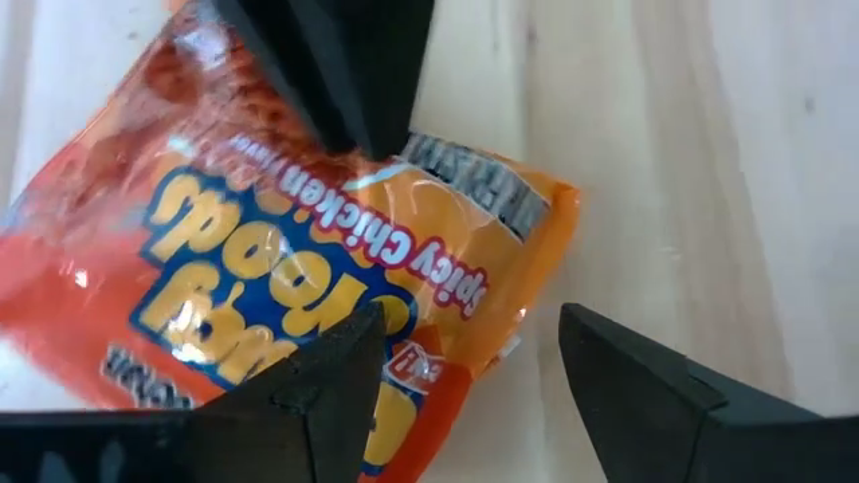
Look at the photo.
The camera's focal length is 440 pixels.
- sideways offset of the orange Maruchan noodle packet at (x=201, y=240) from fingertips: Left by 6.7 cm.
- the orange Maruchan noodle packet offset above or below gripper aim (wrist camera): Up by 2.0 cm.
